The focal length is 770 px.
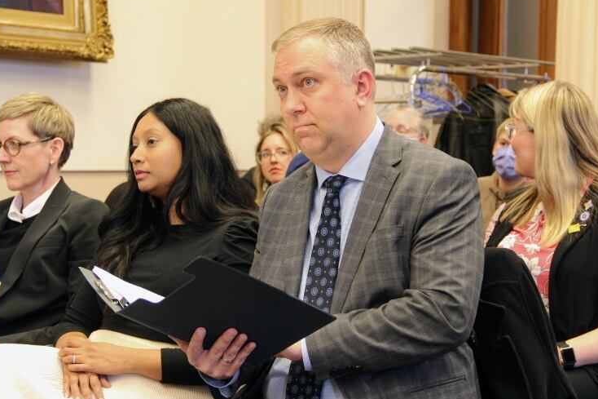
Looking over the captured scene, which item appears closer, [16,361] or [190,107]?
[16,361]

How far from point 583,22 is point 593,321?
2651 millimetres

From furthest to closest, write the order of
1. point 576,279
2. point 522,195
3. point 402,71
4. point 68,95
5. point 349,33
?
point 402,71
point 68,95
point 522,195
point 576,279
point 349,33

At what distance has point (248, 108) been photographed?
17.6 feet

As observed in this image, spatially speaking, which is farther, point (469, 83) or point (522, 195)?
point (469, 83)

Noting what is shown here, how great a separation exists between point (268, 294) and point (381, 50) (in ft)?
11.8

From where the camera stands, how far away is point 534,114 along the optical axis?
2.73 m

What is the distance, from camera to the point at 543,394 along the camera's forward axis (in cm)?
180

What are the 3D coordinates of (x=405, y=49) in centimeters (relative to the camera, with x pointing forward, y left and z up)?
(506, -70, 99)

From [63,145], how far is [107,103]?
58.1 inches

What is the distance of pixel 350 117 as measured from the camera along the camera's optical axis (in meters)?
1.90

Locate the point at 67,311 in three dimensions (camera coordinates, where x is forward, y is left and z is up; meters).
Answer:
(2.68, 0.81, -0.39)

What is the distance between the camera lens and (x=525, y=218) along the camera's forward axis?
9.17 ft

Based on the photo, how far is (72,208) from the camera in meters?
3.10

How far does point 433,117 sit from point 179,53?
1.74 m

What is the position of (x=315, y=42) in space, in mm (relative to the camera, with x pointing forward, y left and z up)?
(1873, -41, 381)

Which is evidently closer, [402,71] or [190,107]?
[190,107]

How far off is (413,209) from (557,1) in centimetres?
400

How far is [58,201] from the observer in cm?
315

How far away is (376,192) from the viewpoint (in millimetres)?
1843

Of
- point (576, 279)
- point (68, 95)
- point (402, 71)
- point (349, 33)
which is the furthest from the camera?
point (402, 71)

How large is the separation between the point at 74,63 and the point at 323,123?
3102mm

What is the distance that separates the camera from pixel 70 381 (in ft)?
7.05
